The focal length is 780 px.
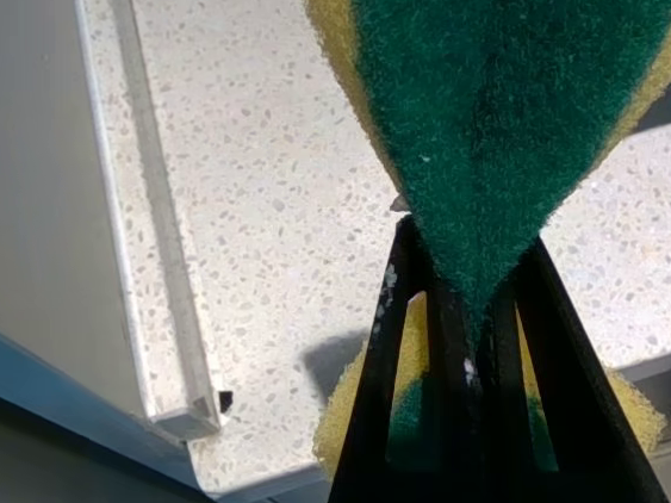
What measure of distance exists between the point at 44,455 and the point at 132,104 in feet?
0.47

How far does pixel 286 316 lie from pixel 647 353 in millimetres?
148

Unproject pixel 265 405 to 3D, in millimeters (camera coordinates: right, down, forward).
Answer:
(-27, 61, 311)

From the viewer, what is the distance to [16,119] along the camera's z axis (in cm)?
23.0

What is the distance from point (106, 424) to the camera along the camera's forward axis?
24.9cm

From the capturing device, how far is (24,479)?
0.834ft

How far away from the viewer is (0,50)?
9.26 inches

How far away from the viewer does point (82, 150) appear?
11.39 inches

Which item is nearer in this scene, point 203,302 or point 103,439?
point 103,439

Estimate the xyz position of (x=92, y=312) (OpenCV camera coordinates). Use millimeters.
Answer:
(-74, 19, 246)

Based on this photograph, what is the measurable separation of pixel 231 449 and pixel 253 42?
19.8cm

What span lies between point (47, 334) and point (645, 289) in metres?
0.23

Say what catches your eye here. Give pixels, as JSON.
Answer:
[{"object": "sponge", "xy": [501, 50]}]

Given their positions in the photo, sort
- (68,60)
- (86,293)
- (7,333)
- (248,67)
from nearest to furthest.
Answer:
1. (7,333)
2. (86,293)
3. (68,60)
4. (248,67)

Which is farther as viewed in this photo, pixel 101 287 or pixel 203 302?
pixel 203 302

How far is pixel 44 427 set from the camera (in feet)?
0.88

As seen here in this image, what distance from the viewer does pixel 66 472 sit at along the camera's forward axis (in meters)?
0.28

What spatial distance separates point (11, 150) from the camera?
0.22 m
